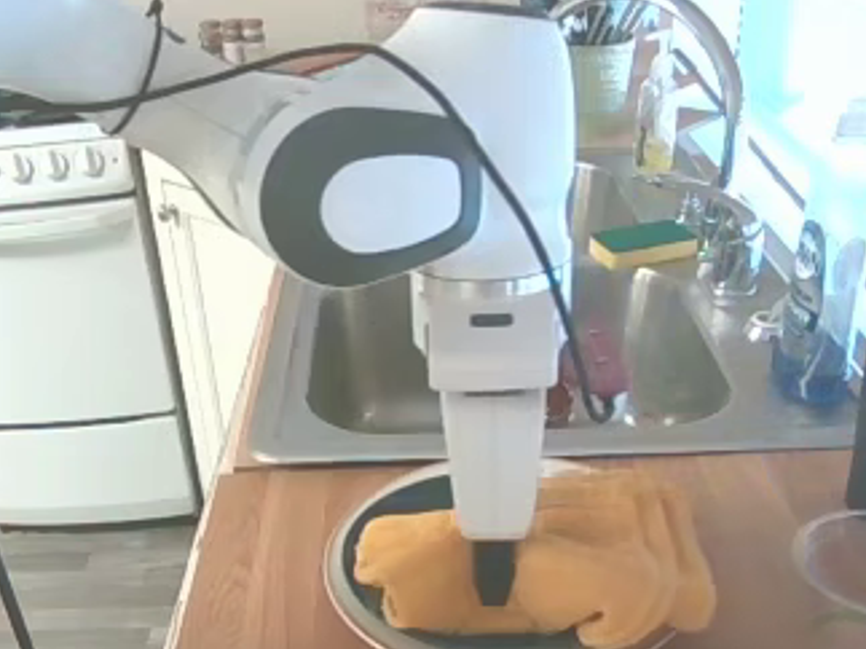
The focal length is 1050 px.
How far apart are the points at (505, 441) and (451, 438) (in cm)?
2.6
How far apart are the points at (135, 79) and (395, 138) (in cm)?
15.6
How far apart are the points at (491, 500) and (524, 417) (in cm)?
4.5
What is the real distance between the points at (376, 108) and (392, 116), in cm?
0.9
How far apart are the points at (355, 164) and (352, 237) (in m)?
0.03
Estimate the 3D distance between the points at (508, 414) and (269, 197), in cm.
15.7
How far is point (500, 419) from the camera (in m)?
0.52
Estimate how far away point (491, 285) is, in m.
0.54
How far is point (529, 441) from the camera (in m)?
0.52
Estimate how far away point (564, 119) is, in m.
0.52
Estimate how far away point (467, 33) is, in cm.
49.1
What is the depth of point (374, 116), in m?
0.48
